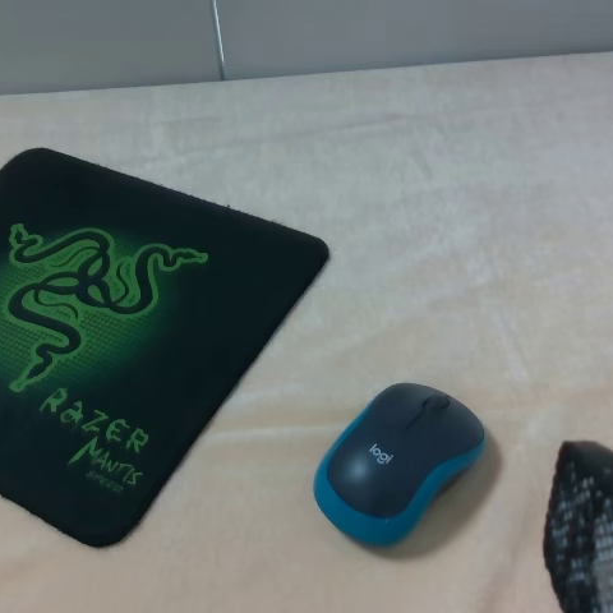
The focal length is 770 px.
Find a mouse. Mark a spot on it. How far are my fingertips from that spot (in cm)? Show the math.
Where the fingertips would meet: pixel (250, 507), depth ≈ 12.0 cm
Mouse: pixel (416, 437), depth ≈ 37.4 cm
Ahead = object depth - fingertip depth = 37.4 - 12.0 = 25.4 cm
Right of the fingertips ≈ 9.1 cm
Down from the fingertips ≈ 3.1 cm
Straight-line distance = √(ahead² + right² + down²) = √(25.4² + 9.1² + 3.1²) = 27.2 cm
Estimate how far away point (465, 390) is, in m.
0.433
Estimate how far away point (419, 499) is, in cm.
36.2
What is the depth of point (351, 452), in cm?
37.6
